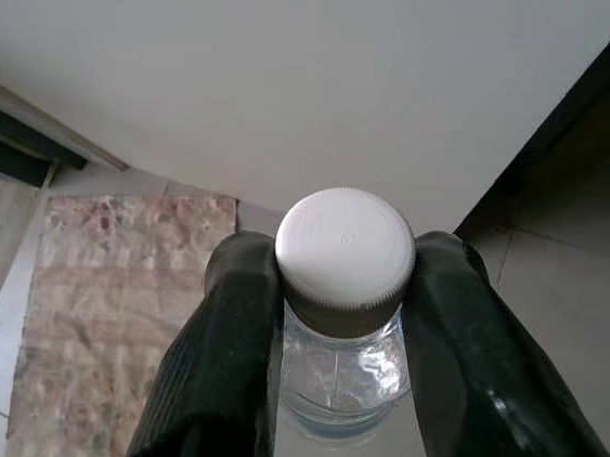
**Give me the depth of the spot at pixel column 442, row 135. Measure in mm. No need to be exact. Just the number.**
279

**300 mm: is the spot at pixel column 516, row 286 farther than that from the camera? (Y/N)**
Y.

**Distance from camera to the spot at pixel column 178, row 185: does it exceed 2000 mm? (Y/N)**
N.

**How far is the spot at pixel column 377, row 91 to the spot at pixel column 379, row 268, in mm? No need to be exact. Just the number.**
195

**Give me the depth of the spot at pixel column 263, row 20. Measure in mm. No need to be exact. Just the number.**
224

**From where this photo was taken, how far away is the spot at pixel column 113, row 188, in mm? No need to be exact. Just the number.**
858

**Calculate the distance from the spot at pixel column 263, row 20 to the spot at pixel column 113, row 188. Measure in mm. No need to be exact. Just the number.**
727

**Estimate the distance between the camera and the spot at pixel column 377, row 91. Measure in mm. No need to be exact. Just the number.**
252

